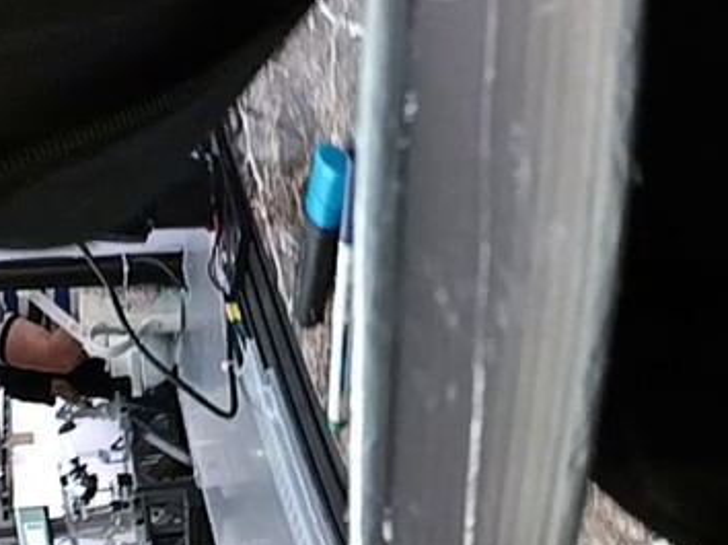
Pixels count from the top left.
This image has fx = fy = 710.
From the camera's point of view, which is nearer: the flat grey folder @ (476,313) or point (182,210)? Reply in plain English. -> Should be the flat grey folder @ (476,313).
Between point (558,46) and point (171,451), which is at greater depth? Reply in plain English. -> The more distant is point (171,451).
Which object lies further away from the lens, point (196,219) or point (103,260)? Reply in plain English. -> Point (103,260) is deeper.
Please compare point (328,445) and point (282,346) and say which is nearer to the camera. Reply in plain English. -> I'd say point (328,445).
